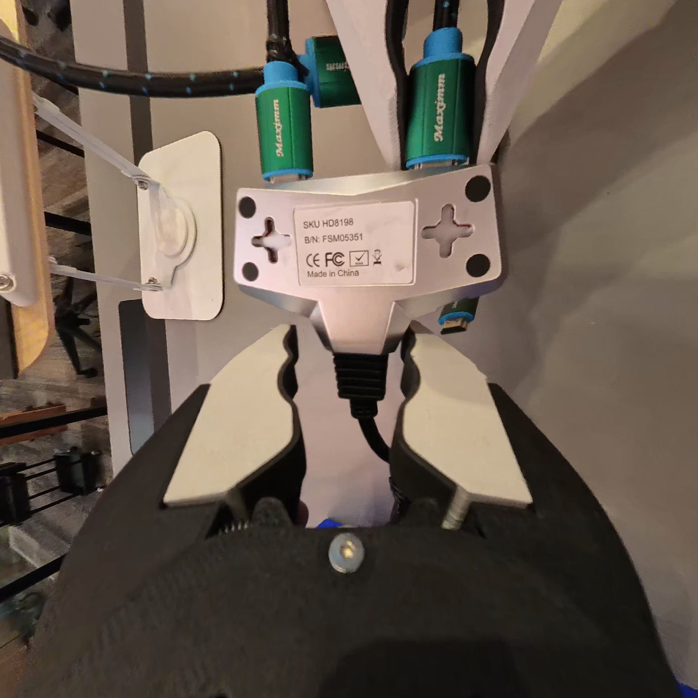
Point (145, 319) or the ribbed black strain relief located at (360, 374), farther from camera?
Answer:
Point (145, 319).
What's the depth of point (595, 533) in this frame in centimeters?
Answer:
About 5.5 cm.
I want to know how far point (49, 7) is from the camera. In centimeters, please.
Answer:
About 180.9 cm.
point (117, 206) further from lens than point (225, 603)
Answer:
Yes.
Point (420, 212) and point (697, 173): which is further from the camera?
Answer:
Point (697, 173).
